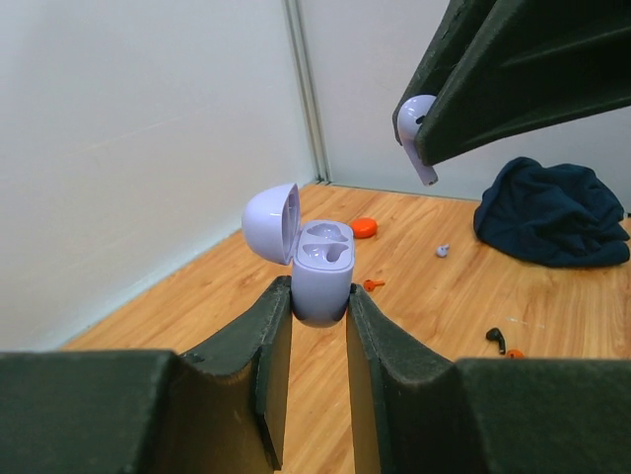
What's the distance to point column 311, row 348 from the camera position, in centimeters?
Approximately 46.3 centimeters
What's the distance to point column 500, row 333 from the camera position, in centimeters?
Approximately 42.1 centimeters
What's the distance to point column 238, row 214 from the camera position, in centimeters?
Approximately 82.4 centimeters
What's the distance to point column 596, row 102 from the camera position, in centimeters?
Approximately 12.9 centimeters
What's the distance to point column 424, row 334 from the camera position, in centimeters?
Approximately 45.1 centimeters
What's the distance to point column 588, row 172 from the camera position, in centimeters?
Approximately 54.9 centimeters
